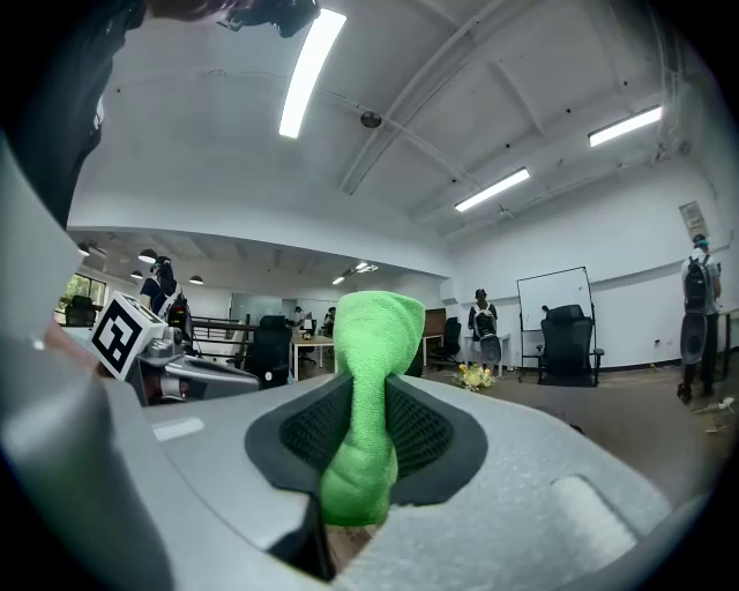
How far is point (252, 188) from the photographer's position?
2.085 m

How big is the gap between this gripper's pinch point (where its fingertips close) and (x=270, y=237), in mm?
2561

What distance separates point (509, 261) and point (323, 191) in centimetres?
372.1

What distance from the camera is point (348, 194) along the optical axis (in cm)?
291.3

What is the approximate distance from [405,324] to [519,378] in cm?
355.9

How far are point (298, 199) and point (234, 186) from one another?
989 mm

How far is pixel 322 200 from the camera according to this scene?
2646mm

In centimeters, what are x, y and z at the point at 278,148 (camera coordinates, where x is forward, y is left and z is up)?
(197.8, 134.6, 207.0)

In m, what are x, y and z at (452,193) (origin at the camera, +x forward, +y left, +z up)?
(2.786, -1.481, 1.747)

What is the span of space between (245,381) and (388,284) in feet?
20.561

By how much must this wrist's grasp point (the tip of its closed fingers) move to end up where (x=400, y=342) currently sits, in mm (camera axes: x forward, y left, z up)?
(5, -26, 18)

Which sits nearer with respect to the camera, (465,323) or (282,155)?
(282,155)

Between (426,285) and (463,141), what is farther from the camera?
(426,285)

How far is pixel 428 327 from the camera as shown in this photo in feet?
15.252

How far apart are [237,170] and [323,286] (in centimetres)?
421.0

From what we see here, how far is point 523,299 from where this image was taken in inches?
96.08

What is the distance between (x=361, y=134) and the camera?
6.201 feet

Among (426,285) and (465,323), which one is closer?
(465,323)

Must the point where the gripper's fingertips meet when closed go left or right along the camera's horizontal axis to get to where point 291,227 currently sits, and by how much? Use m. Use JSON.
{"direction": "left", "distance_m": 1.129}

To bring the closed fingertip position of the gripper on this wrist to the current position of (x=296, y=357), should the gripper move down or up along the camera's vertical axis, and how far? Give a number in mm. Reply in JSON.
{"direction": "down", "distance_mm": 1077}

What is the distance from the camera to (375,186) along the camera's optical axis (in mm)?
2858

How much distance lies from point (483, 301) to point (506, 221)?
1.968 meters

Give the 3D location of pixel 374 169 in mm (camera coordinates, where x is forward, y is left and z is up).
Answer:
(2468, -64, 1915)

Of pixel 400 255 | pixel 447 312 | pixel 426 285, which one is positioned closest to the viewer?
pixel 400 255

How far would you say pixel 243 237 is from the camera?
6.405 ft

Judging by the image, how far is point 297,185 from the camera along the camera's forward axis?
2445mm

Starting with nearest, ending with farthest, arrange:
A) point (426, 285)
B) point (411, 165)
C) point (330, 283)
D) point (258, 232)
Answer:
point (258, 232) < point (411, 165) < point (426, 285) < point (330, 283)
